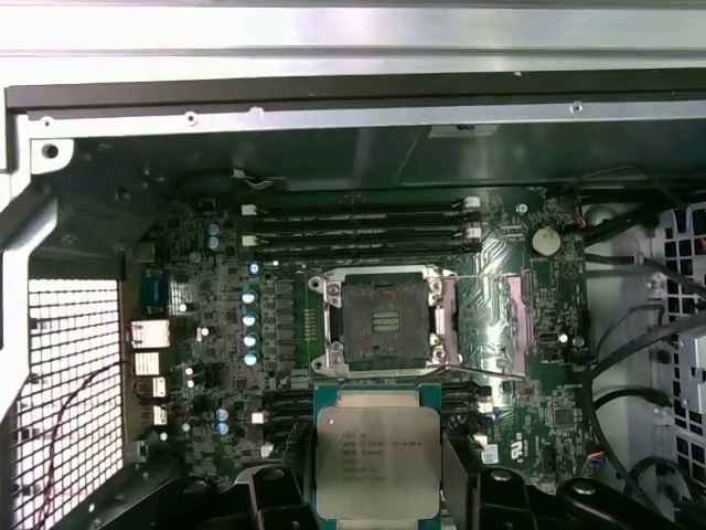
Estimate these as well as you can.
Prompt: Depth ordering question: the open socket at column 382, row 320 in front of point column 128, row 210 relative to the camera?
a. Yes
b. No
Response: b

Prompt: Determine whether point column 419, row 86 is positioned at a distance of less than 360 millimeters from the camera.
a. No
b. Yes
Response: b

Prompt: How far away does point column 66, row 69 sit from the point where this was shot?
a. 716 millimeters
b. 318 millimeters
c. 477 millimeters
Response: b

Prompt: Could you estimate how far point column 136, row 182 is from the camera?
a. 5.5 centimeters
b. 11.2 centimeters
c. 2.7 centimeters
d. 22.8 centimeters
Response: d

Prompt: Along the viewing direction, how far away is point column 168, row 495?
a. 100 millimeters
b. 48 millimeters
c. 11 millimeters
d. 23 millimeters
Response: a

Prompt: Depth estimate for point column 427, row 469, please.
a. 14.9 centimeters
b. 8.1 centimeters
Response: a

